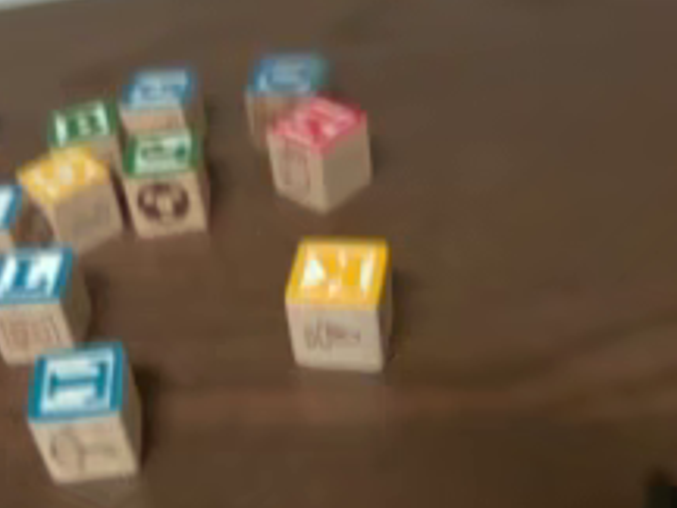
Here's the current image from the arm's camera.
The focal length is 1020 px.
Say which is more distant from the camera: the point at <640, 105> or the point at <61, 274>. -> The more distant is the point at <640, 105>.
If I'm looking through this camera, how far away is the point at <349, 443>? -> I'd say 12.9in.
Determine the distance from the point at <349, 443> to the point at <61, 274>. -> Estimated: 4.6in.
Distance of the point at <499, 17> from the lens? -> 20.5in, roughly.
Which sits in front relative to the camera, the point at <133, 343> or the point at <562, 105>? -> Looks like the point at <133, 343>.
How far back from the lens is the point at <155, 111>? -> I'd estimate 17.1in.
